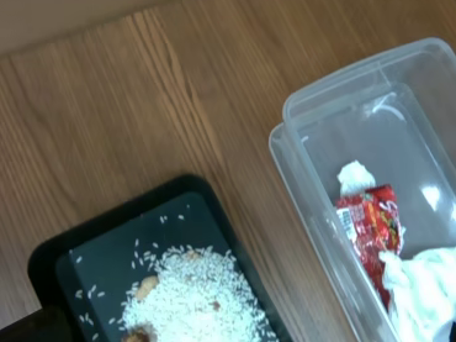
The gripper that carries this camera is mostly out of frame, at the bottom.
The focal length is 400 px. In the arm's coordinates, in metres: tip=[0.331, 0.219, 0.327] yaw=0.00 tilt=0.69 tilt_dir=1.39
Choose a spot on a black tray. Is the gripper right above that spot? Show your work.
Black tray: pixel (84, 259)
Going straight down, the gripper lands at: (215, 290)
Error right in the image: about -0.133 m
Error up in the image: about 0.029 m
Image right, in the arm's axes = (cos(yaw), sin(yaw)) = (cos(0.00), sin(0.00)) = (1.000, 0.000)
Image up, in the arm's axes = (-sin(yaw), cos(yaw)) = (0.000, 1.000)
Move = error right * image right + error up * image up = -0.133 * (1.000, 0.000) + 0.029 * (0.000, 1.000) = (-0.133, 0.029) m
Goal = tip + move = (0.331, 0.219) + (-0.133, 0.029) = (0.198, 0.248) m
Distance to move = sqrt((-0.133)^2 + 0.029^2) = 0.136 m
Lined up (within 0.02 m)? 0.136 >= 0.02, so no
